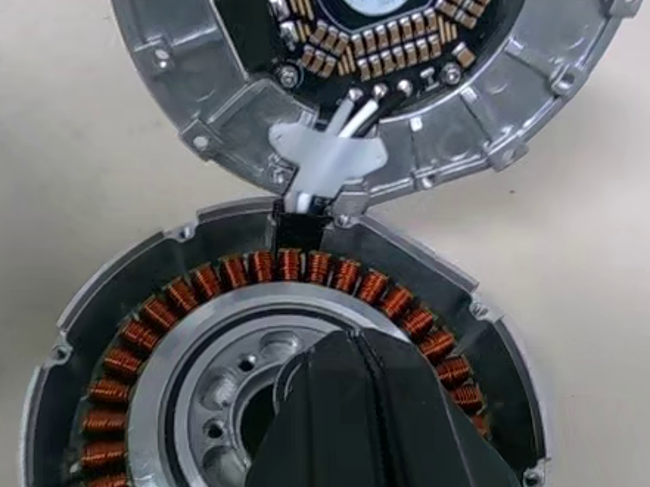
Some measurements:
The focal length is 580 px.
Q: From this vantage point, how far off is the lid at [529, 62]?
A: About 0.113 meters
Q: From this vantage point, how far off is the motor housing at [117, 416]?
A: About 0.101 meters
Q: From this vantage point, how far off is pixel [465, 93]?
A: About 0.115 meters
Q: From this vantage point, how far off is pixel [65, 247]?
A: About 0.140 meters
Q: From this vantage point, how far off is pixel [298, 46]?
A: About 0.108 meters
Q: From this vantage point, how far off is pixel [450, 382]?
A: About 0.113 meters
